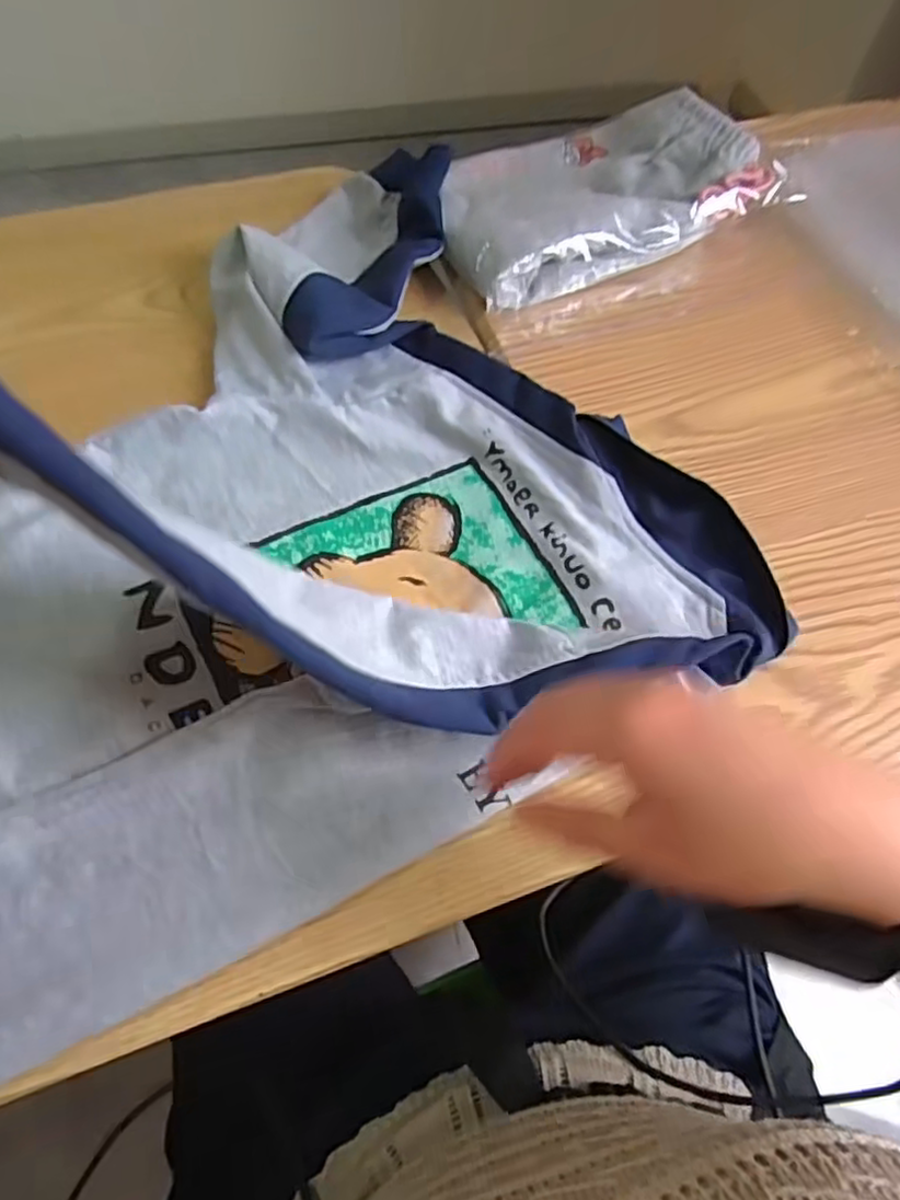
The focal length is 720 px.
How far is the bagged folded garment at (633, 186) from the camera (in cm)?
57.0
